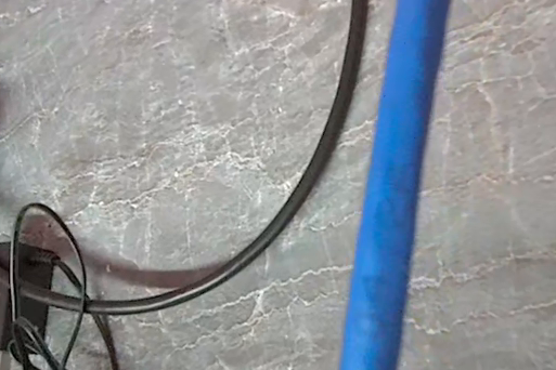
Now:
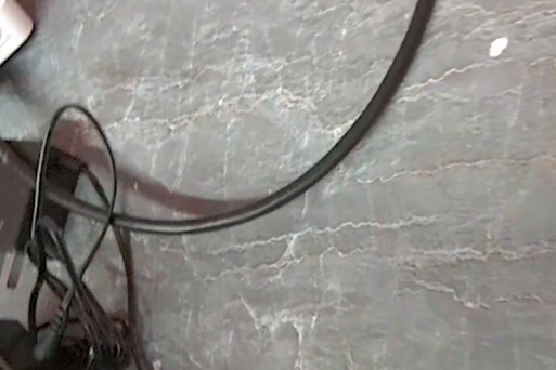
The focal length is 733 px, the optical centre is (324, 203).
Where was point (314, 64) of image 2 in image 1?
[258, 124]
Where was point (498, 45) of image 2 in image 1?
hidden
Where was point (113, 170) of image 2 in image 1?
[81, 258]
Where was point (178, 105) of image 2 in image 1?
[137, 184]
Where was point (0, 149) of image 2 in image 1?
out of view
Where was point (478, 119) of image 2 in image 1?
hidden
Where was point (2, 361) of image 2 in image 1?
out of view
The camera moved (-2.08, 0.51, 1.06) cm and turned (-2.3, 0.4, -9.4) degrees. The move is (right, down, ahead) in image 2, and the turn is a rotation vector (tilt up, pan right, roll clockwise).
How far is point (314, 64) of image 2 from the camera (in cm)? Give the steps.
Same point in image 1: (258, 124)
Lens distortion: small, but non-square pixels can throw off triangulation
Depth by eye: about 31.2 cm
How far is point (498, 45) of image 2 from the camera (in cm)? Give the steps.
Same point in image 1: hidden, so can't triangulate
Depth by eye: about 27.6 cm
